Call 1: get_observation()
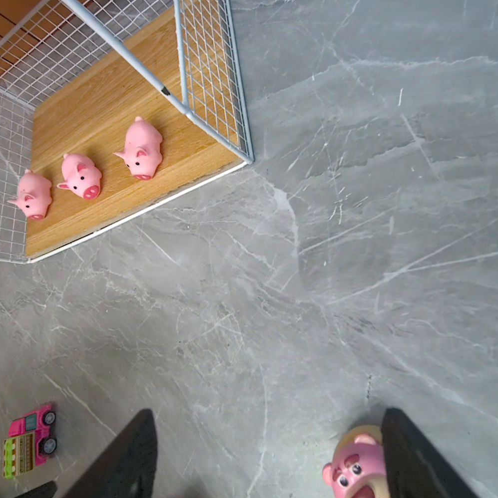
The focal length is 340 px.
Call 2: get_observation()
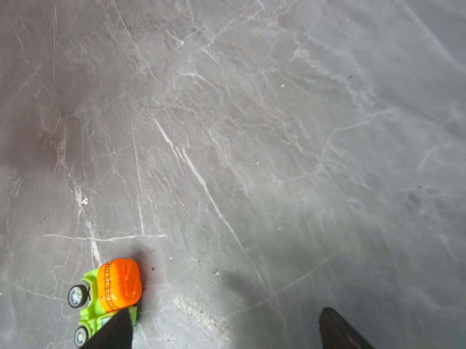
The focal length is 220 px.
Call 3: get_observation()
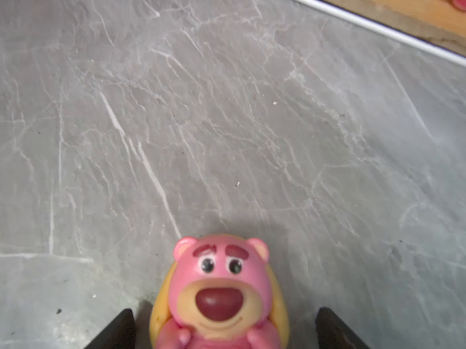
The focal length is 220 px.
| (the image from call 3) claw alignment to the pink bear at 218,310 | Left: 1 millimeter / up: 21 millimeters |
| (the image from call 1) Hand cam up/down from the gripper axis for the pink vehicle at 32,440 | Down |
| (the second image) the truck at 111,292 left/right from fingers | Left: 69 millimeters |
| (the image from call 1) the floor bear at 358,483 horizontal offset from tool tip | Right: 46 millimeters |
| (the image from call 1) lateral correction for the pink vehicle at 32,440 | Left |
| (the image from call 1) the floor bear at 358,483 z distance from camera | 166 millimeters |
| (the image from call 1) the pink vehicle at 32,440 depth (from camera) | 305 millimeters |
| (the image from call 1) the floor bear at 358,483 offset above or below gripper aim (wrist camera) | Down: 91 millimeters |
